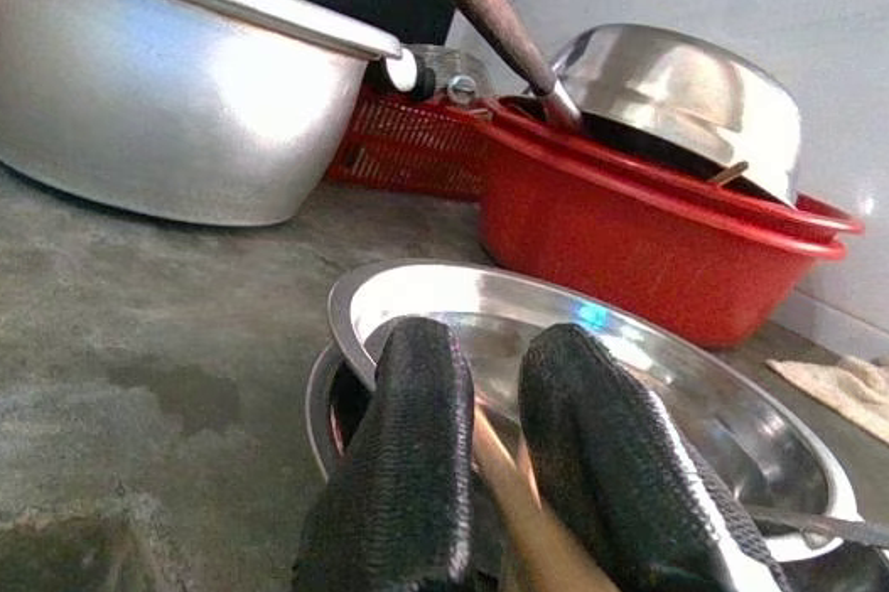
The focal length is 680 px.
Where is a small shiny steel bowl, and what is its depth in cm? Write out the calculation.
Location: (667, 85)
Edges: (570, 41), (799, 148)
Apparent span = √((799 - 570)² + (148 - 41)²) = 253 px
Actual span ≈ 16.3 cm
Distance from the camera = focal length × actual span / apparent span = 680 × 16.3 / 253 = 43.8 cm
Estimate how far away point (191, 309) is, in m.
0.266
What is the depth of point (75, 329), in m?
0.224
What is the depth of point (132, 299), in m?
0.257
